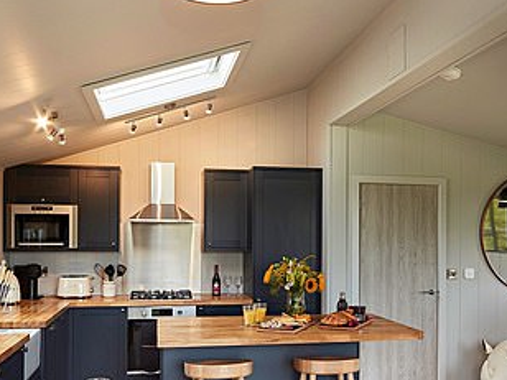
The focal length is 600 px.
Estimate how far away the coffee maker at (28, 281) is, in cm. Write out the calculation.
Opposite edges: (29, 263), (29, 300)
True size ~ 33.7 cm
Size in pixels = 300 - 263 = 37 px
Depth = focal length * true size / size in pixels = 600 * 33.7 / 37 = 546.5 cm
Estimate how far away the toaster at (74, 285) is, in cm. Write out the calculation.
Opposite edges: (56, 287), (92, 287)
True size ~ 32.8 cm
Size in pixels = 92 - 56 = 36 px
Depth = focal length * true size / size in pixels = 600 * 32.8 / 36 = 546.7 cm
